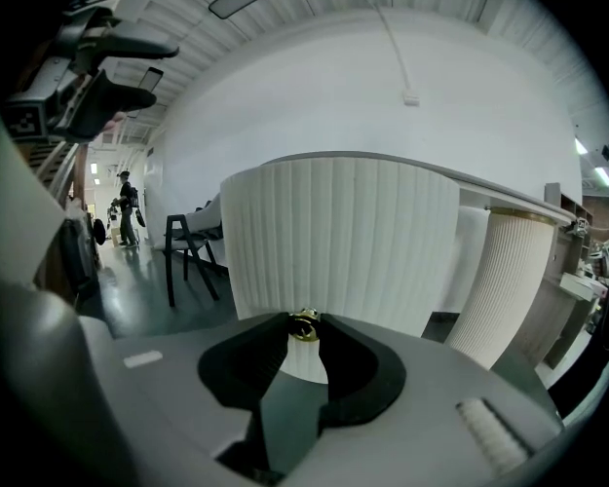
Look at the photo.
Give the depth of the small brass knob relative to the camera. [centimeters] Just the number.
10
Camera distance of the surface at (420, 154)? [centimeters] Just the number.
56
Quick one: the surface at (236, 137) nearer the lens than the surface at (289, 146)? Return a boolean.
False
